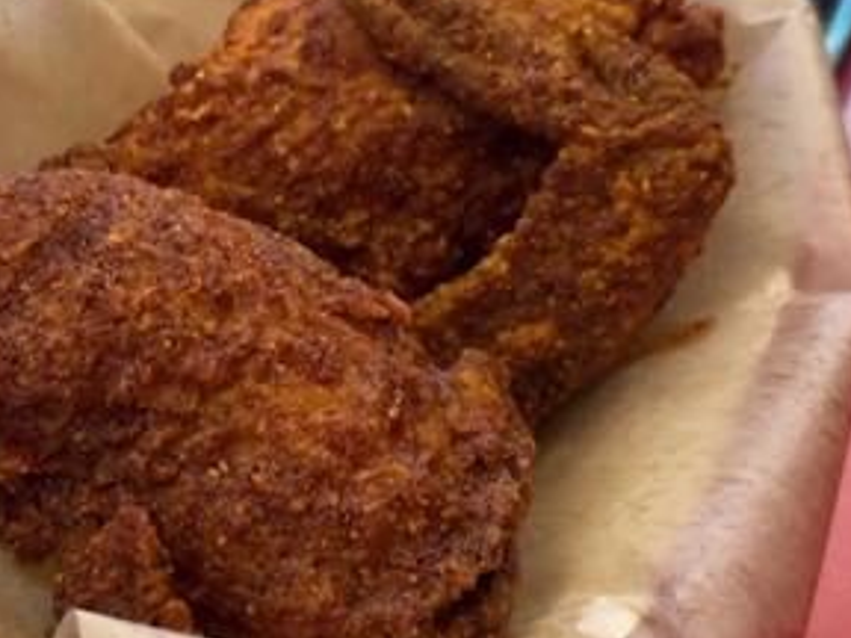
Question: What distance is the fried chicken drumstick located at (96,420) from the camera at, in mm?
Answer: Approx. 463 mm

